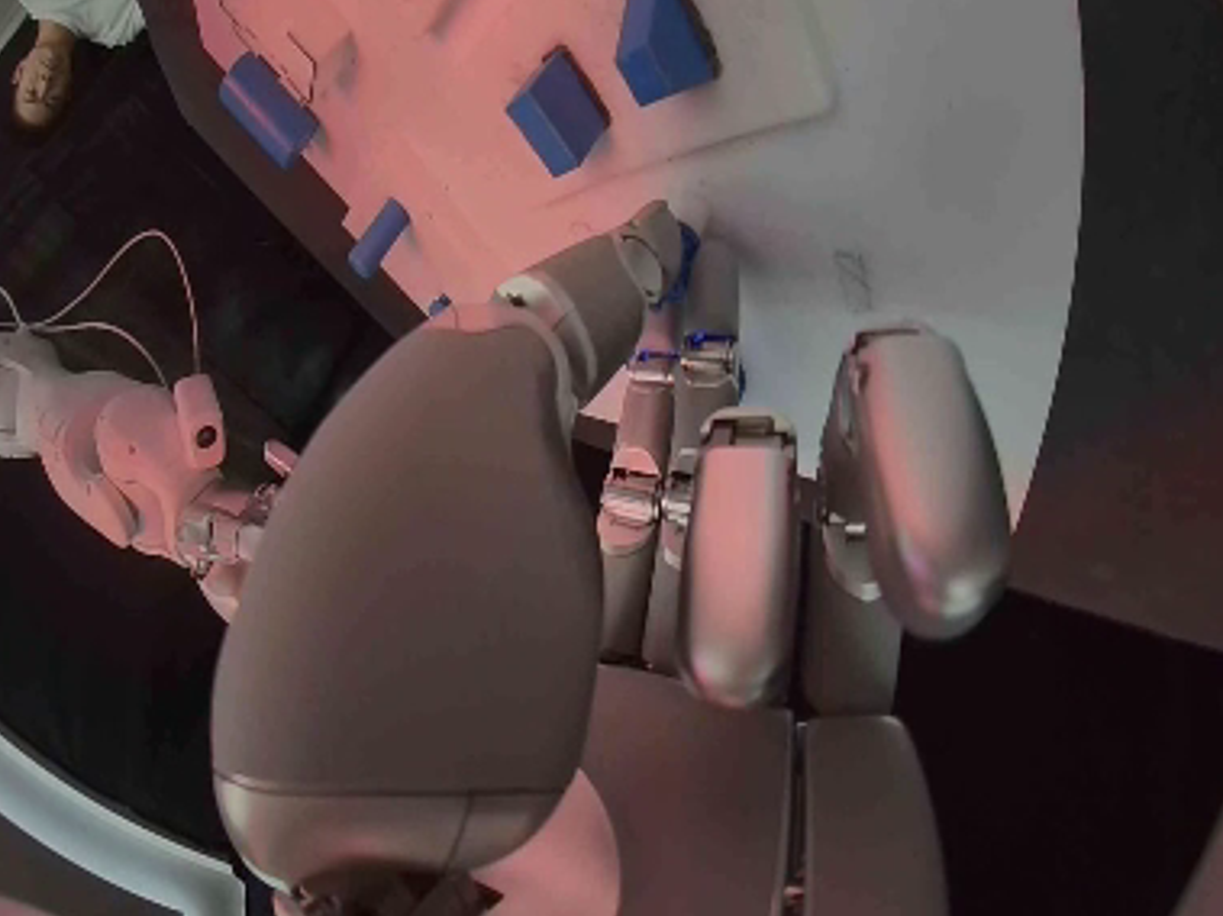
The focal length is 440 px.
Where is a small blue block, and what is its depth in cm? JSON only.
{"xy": [559, 114], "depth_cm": 9.9}
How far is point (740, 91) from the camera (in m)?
0.081
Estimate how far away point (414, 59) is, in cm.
14.0
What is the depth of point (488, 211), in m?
0.194
